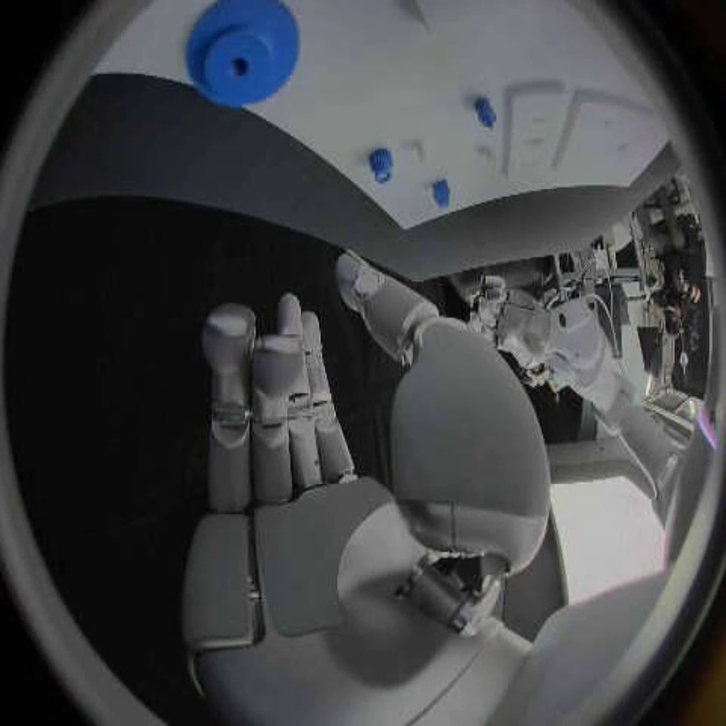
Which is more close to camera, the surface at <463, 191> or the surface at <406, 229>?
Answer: surface at <463, 191>
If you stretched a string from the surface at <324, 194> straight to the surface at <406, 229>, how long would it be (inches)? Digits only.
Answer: 6.9
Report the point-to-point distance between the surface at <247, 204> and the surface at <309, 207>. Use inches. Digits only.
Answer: 3.1
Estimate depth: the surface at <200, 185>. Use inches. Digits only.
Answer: 5.2
